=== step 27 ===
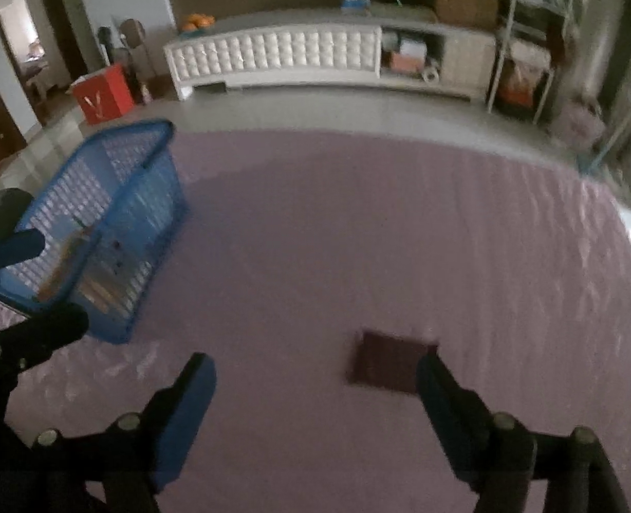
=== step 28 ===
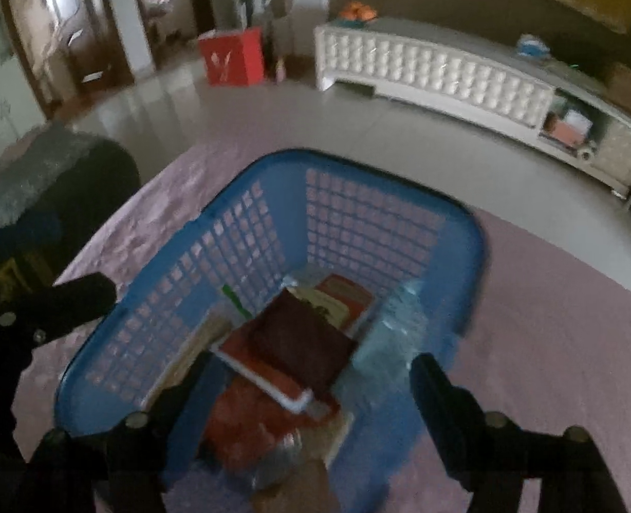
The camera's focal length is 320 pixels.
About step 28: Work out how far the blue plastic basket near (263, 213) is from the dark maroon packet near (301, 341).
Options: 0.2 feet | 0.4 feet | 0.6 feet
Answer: 0.4 feet
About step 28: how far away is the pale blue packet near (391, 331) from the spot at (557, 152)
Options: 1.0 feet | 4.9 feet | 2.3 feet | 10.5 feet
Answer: 4.9 feet
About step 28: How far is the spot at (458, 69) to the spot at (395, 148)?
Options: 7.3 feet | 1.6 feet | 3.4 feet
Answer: 1.6 feet
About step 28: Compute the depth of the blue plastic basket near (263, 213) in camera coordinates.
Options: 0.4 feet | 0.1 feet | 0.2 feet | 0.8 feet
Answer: 0.8 feet
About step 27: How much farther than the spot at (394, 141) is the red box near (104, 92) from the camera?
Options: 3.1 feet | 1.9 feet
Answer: 3.1 feet
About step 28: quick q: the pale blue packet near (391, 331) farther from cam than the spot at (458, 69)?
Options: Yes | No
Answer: No
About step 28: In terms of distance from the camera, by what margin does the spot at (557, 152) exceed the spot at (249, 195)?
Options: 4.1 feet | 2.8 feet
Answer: 2.8 feet
